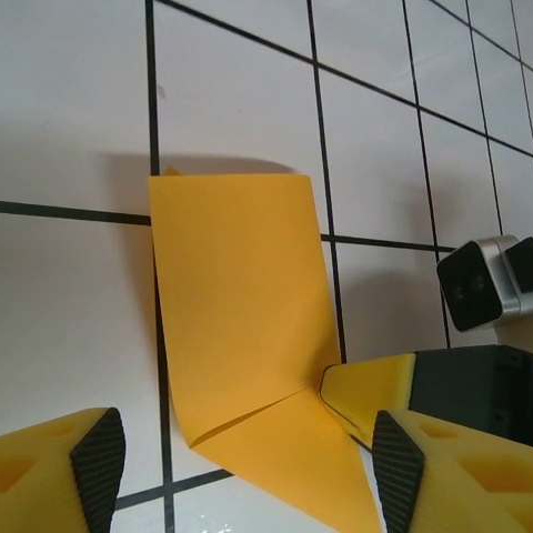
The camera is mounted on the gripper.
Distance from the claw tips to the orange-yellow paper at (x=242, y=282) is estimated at 9.5 cm.
